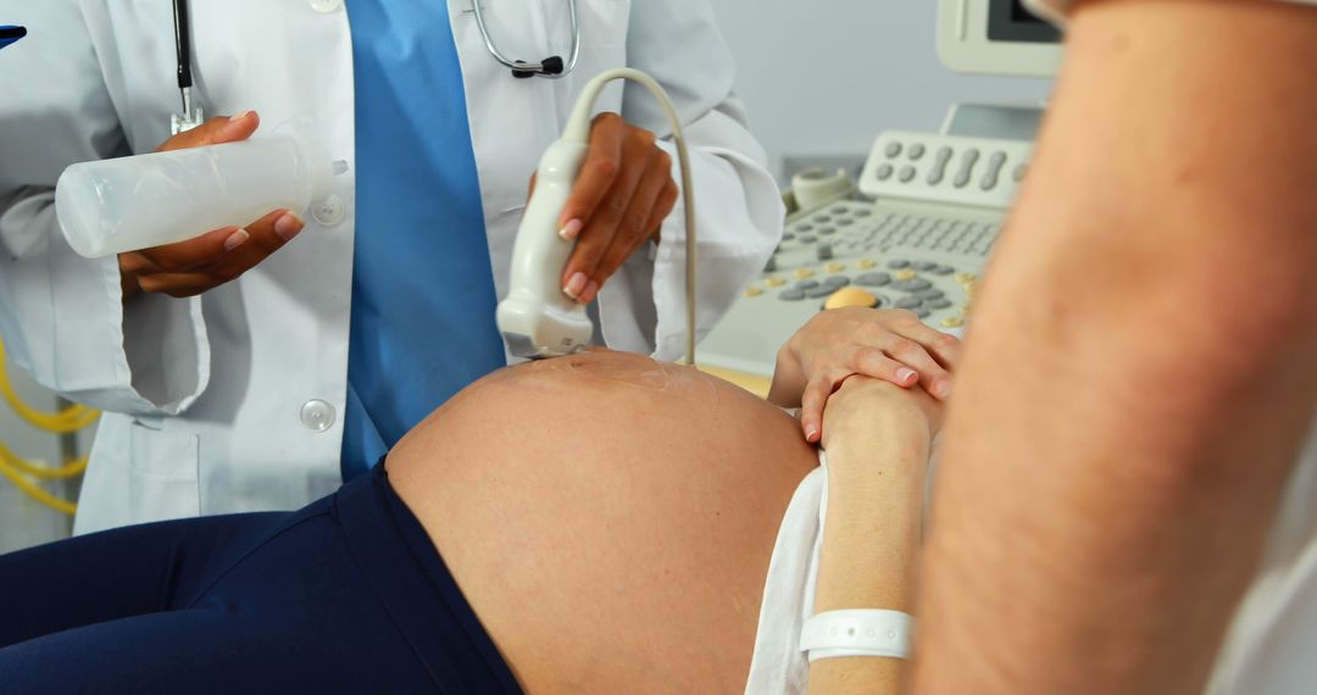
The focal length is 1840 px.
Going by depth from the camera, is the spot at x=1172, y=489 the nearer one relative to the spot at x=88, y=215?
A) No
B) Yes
B

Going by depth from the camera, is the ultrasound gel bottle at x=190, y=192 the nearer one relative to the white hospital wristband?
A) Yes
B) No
B

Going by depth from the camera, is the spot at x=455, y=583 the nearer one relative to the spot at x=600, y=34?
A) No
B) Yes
B

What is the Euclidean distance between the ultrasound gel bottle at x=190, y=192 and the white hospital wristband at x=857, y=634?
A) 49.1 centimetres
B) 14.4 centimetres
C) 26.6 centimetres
A

